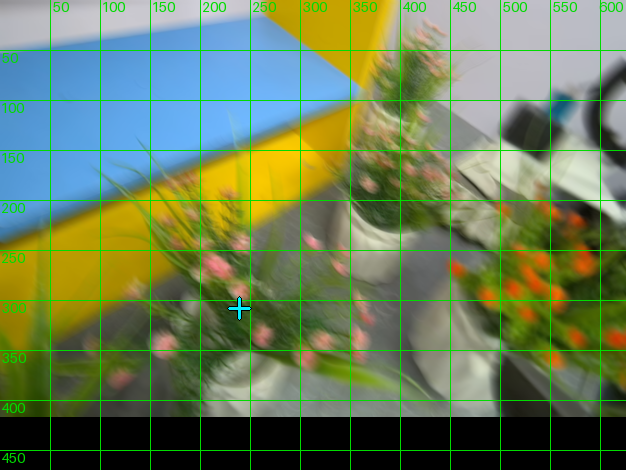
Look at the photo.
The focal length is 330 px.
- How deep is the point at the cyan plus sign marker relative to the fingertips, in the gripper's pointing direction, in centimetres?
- Roughly 9.2 centimeters ahead of the tips.
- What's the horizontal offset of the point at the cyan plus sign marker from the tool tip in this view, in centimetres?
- 5.4 centimeters left, roughly.
